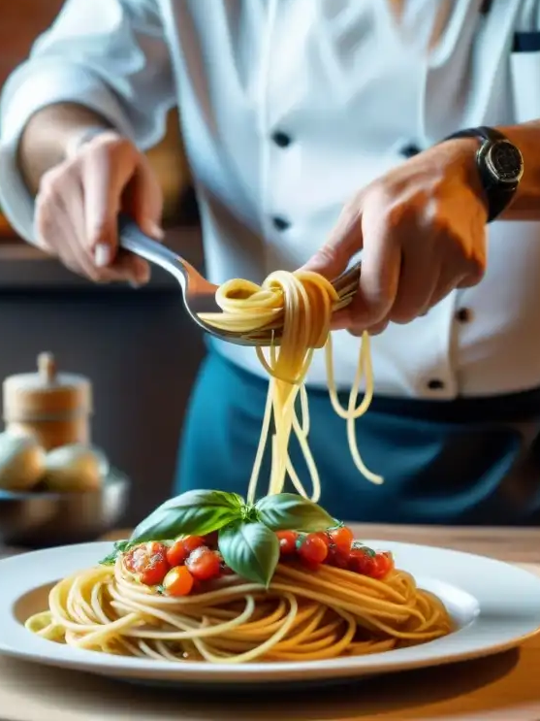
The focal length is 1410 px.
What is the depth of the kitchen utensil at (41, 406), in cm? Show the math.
Endpoints: (47, 351), (47, 449)
True size ≈ 11.2 cm
Size in the image = 449 - 351 = 98 px
Distance from the camera = focal length * true size / size in the image = 1410 * 11.2 / 98 = 161.1 cm
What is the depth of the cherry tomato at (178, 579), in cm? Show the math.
Endpoints: (162, 582), (194, 582)
True size ≈ 2.4 cm
Size in the image = 194 - 162 = 32 px
Distance from the camera = focal length * true size / size in the image = 1410 * 2.4 / 32 = 105.8 cm
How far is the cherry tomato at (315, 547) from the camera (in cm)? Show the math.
Endpoints: (313, 532), (313, 566)
True size ≈ 2.6 cm
Size in the image = 566 - 532 = 34 px
Distance from the camera = focal length * true size / size in the image = 1410 * 2.6 / 34 = 107.8 cm
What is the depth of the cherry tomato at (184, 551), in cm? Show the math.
Endpoints: (169, 565), (201, 536)
True size ≈ 3.4 cm
Size in the image = sqrt((201 - 169)^2 + (565 - 536)^2) = 43 px
Distance from the camera = focal length * true size / size in the image = 1410 * 3.4 / 43 = 111.5 cm
